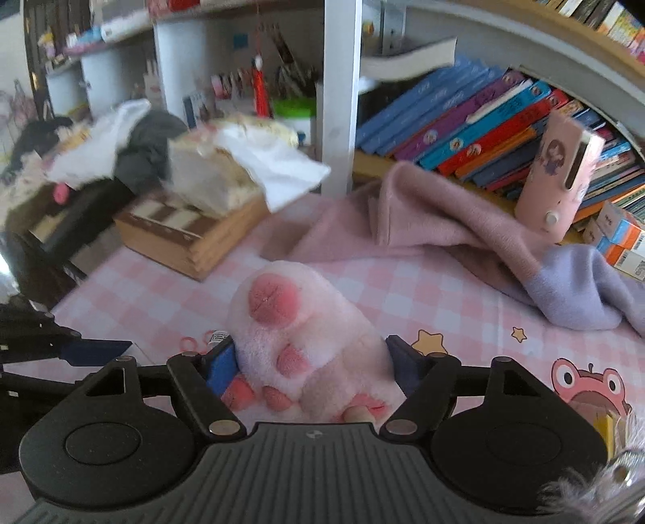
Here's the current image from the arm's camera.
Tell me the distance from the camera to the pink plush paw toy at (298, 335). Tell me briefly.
Estimated at 106 millimetres.

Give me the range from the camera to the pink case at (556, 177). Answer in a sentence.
It's roughly 254 millimetres from the lens.

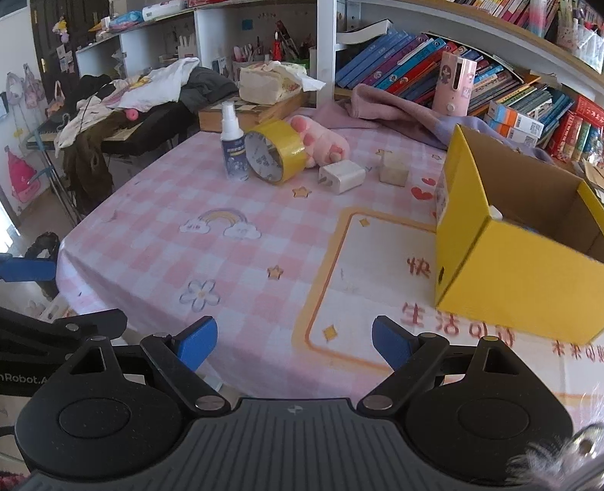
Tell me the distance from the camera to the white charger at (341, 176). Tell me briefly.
Estimated at 367 millimetres.

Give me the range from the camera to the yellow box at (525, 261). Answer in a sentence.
It's roughly 176 millimetres from the lens.

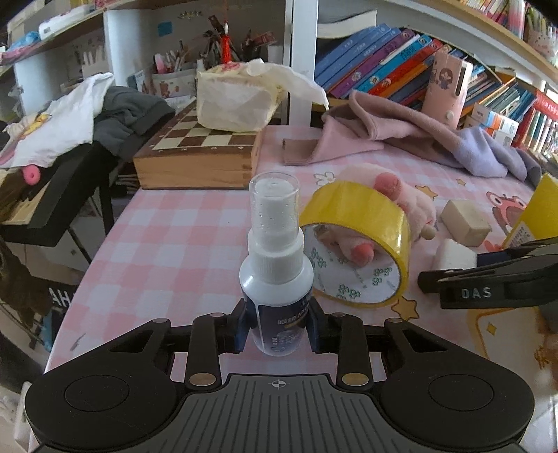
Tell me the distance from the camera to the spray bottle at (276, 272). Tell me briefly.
Estimated at 94 millimetres.

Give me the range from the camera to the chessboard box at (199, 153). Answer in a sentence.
It's roughly 262 millimetres from the lens.

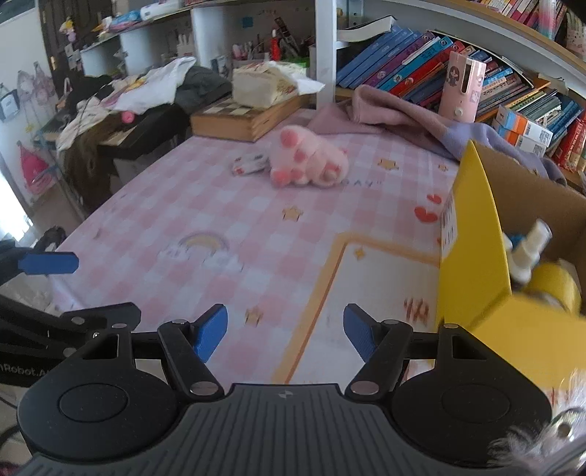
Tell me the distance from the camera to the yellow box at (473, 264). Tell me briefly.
Estimated at 173 millimetres.

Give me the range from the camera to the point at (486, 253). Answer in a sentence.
It's roughly 152 millimetres from the lens.

